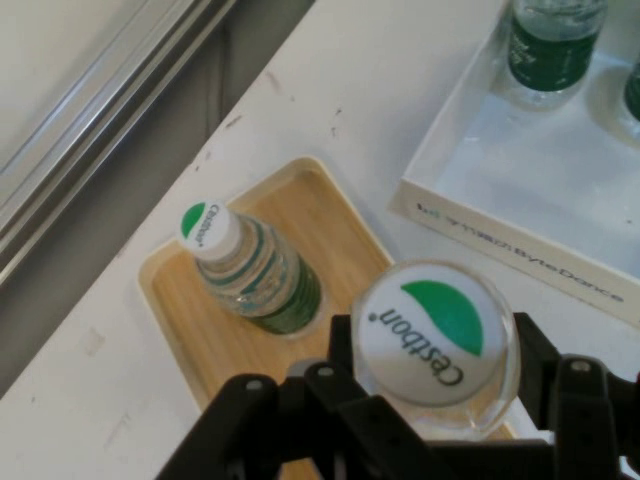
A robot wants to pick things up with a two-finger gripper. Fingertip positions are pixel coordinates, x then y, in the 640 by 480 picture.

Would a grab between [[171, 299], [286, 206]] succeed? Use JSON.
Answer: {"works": true}

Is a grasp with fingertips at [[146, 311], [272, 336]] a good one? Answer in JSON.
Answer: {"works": false, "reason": "misses"}

